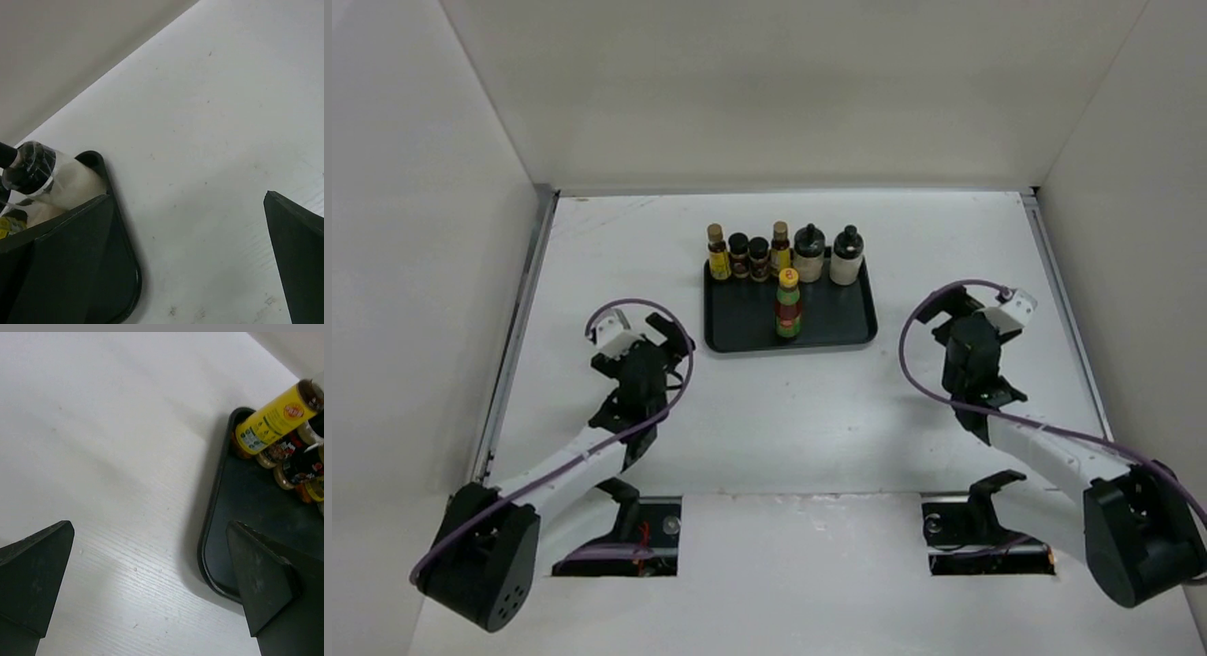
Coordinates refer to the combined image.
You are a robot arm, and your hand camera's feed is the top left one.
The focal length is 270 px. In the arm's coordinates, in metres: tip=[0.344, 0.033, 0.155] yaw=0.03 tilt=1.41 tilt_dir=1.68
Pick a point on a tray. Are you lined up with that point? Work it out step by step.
Tray: at (131, 269)
Where the gripper would land if it went straight down: (257, 246)
Gap right in the image ≈ -0.143 m
Gap up in the image ≈ -0.013 m
Image right, in the arm's axes = (cos(yaw), sin(yaw)) = (cos(0.03), sin(0.03)) = (1.000, 0.030)
Image up, in the arm's axes = (-sin(yaw), cos(yaw)) = (-0.030, 1.000)
Move = gap right × image right + gap up × image up = -0.143 × (1.000, 0.030) + (-0.013) × (-0.030, 1.000) = (-0.143, -0.017) m
New position = tip + move = (0.344, 0.033) + (-0.143, -0.017) = (0.201, 0.016) m
Distance to move = √((-0.143)² + (-0.017)²) = 0.144 m
Lined up (within 0.02 m)? 0.144 ≥ 0.02, so no
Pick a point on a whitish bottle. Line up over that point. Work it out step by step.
Whitish bottle: at (43, 173)
Where the gripper would land if it went straight down: (257, 246)
Gap right in the image ≈ -0.196 m
Gap up in the image ≈ 0.078 m
Image right, in the arm's axes = (cos(yaw), sin(yaw)) = (cos(0.03), sin(0.03)) = (1.000, 0.030)
Image up, in the arm's axes = (-sin(yaw), cos(yaw)) = (-0.030, 1.000)
Move = gap right × image right + gap up × image up = -0.196 × (1.000, 0.030) + 0.078 × (-0.030, 1.000) = (-0.198, 0.072) m
New position = tip + move = (0.344, 0.033) + (-0.198, 0.072) = (0.146, 0.105) m
Distance to move = √((-0.198)² + 0.072²) = 0.211 m
Lined up before the move (within 0.02 m)? 0.211 ≥ 0.02, so no
